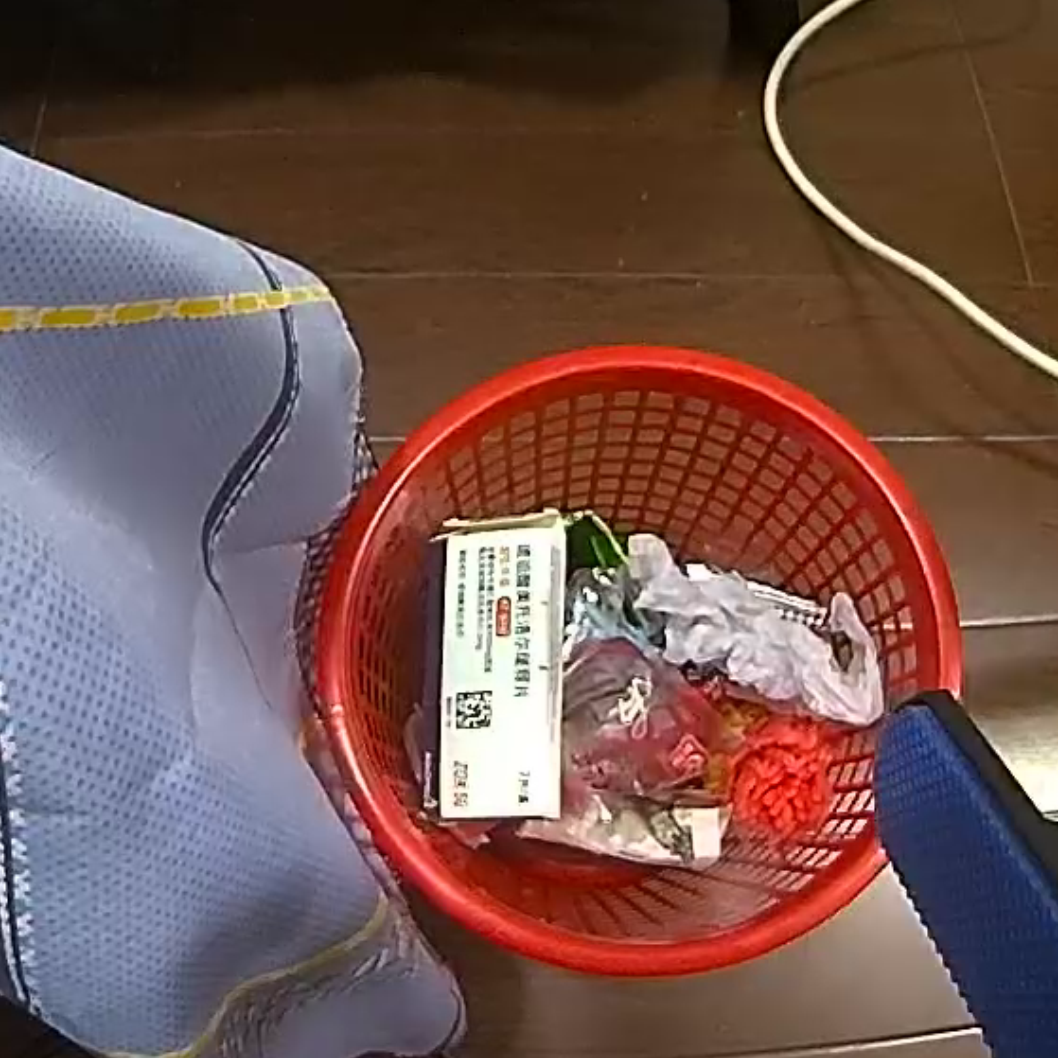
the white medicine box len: 4.2 inches
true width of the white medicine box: 1.7 inches
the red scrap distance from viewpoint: 14.7 inches
